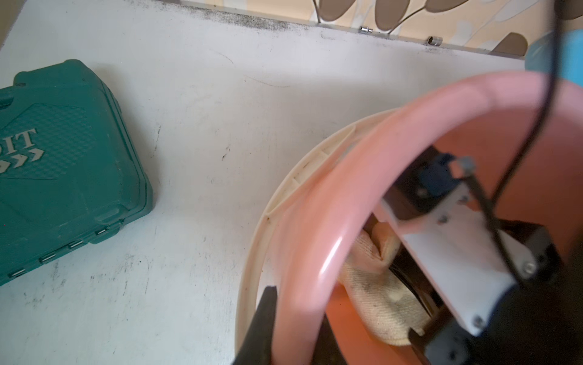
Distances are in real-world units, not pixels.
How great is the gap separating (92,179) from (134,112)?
0.418 feet

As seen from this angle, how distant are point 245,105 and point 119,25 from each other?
24.1 centimetres

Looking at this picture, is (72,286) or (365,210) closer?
(365,210)

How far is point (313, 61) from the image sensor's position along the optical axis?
372 mm

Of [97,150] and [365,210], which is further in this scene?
[97,150]

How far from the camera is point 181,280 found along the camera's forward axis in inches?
9.36

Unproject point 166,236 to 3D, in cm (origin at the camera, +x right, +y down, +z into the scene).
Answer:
(-15.2, 6.3, 24.9)

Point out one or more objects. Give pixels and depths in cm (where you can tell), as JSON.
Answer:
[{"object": "bucket", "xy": [315, 253], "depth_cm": 6.3}, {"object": "bunched yellow cloth", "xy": [379, 300]}]

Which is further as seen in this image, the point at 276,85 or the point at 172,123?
the point at 276,85

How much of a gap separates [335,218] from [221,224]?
0.229m

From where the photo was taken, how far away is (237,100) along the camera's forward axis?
0.322 meters

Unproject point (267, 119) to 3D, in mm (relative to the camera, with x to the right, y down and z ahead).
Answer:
(-35, -91, 321)

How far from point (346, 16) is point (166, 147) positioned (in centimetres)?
41.8

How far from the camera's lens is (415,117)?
0.067 m

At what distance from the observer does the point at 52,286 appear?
0.217 m

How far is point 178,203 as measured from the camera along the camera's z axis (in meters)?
0.263

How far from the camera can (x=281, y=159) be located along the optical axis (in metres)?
0.305

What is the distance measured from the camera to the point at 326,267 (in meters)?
0.063
